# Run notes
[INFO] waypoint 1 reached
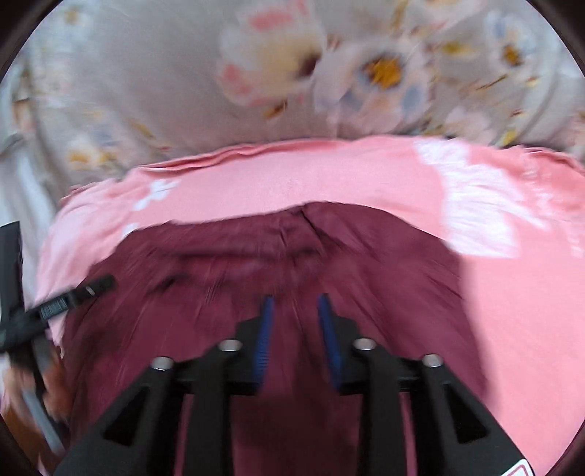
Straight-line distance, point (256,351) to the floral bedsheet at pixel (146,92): 17.5 inches.
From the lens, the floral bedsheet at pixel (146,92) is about 10.6 inches away.
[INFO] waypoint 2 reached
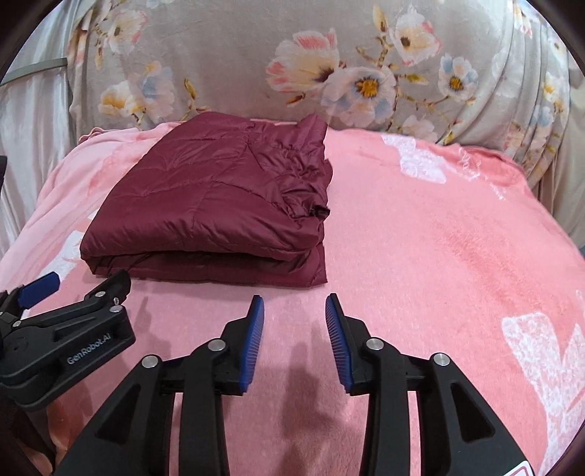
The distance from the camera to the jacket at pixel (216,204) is 6.0 inches.
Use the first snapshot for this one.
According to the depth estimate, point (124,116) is 12.2 inches from the camera.
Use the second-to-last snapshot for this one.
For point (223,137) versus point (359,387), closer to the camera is point (359,387).
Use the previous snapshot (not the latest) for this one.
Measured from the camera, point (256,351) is 3.1 inches away.
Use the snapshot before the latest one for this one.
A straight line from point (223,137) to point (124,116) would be 9.3 inches long.
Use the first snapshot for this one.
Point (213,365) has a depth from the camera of 2.6 inches.
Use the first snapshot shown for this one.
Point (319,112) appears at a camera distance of 12.9 inches.
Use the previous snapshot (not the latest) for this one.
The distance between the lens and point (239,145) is 15.7 inches.
